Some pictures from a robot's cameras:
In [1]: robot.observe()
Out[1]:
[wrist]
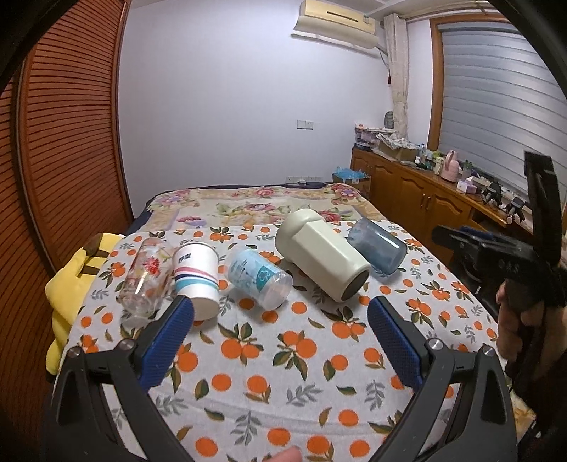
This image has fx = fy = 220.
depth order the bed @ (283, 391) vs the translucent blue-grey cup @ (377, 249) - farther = The translucent blue-grey cup
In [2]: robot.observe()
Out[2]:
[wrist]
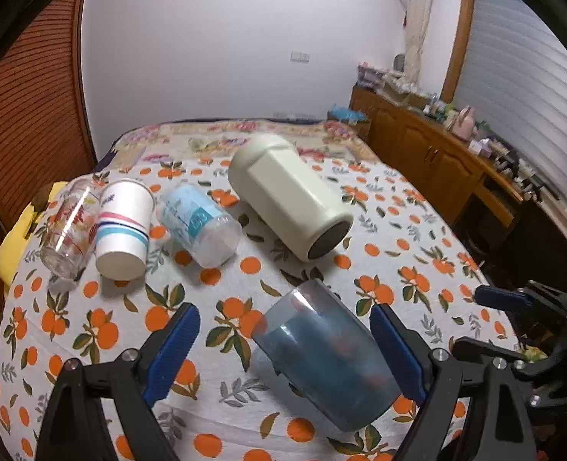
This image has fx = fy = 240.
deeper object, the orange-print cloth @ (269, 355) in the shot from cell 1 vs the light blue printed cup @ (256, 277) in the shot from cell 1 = The light blue printed cup
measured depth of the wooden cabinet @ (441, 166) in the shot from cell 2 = 1.195 m
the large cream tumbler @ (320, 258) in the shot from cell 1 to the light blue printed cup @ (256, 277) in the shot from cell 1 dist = 0.087 m
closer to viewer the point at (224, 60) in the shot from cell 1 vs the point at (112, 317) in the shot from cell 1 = The point at (112, 317) in the shot from cell 1
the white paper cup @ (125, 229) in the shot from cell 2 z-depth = 0.174 m
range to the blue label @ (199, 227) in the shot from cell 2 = 0.190 m
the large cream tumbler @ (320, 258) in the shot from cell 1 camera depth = 0.278 m
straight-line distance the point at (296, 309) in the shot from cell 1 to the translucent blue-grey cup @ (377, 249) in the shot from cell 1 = 0.170 m
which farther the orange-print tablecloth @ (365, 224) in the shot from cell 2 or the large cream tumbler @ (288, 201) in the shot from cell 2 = The orange-print tablecloth
